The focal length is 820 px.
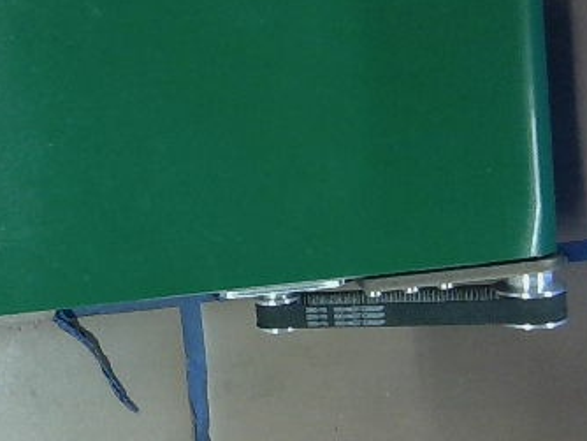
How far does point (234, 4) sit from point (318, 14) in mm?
32

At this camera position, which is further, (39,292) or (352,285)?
(352,285)

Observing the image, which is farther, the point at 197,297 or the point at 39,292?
the point at 197,297

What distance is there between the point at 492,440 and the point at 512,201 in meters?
0.148

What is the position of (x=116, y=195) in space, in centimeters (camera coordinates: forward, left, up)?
(31.4, 6.9, 1.0)

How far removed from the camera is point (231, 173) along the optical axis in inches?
12.53

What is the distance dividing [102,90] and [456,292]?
163mm

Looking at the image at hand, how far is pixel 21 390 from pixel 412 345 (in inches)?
7.60

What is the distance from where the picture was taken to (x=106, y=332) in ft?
1.292

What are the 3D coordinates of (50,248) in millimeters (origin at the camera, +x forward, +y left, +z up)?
(314, 96, -11)

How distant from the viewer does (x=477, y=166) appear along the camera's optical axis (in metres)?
0.328

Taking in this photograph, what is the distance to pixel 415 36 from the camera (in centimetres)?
31.9

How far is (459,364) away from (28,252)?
21.8cm

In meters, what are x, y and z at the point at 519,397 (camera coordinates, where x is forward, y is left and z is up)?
(0.420, -0.110, -0.087)

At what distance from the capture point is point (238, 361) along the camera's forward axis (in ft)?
1.321

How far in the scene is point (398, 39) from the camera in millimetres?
319

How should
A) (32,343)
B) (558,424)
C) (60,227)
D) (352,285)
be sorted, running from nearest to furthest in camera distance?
(60,227)
(352,285)
(32,343)
(558,424)

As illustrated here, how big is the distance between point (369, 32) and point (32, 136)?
0.136 meters

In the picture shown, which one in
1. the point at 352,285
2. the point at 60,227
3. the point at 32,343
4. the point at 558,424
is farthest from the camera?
the point at 558,424

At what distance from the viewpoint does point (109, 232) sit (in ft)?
1.037

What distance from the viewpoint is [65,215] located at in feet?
1.028

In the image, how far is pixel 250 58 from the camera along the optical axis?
1.027 ft

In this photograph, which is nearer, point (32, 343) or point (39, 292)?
point (39, 292)
